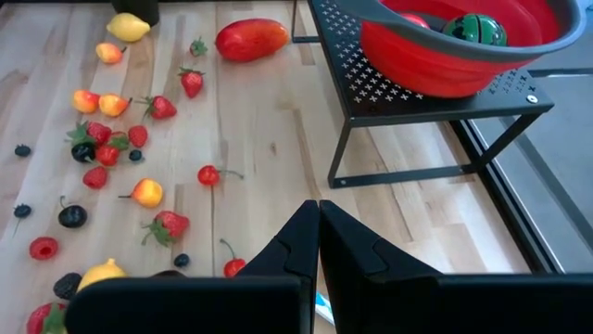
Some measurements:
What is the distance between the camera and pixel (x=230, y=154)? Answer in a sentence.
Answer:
The depth of pixel (x=230, y=154) is 40 cm.
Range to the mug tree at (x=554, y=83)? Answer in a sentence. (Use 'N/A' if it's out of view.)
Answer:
N/A
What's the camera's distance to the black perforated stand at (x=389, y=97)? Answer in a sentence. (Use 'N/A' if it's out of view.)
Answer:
The distance from the camera to the black perforated stand at (x=389, y=97) comes out to 29 cm.
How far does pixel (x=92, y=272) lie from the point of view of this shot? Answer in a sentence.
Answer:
In this image, the depth of pixel (x=92, y=272) is roughly 28 cm.
